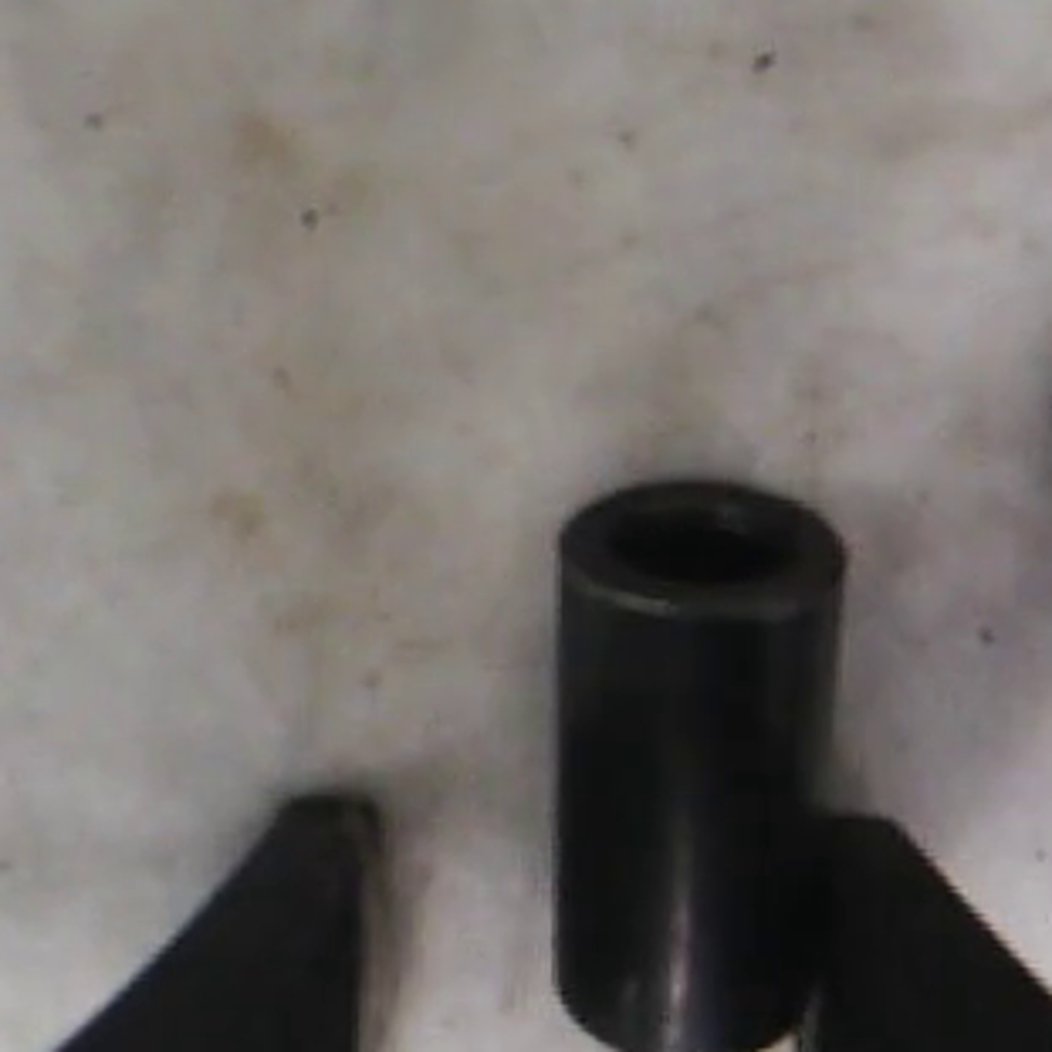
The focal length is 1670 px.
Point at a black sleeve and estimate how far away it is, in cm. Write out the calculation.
Position in the image: (695, 772)
Edge pixels: (560, 763), (817, 778)
Size in pixels = sqrt((817 - 560)^2 + (778 - 763)^2) = 257 px
True size: about 1.6 cm
Distance = focal length * true size / size in pixels = 1670 * 1.6 / 257 = 10.4 cm
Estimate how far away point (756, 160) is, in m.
0.099
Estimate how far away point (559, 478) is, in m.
0.107
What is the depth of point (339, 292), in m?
0.100
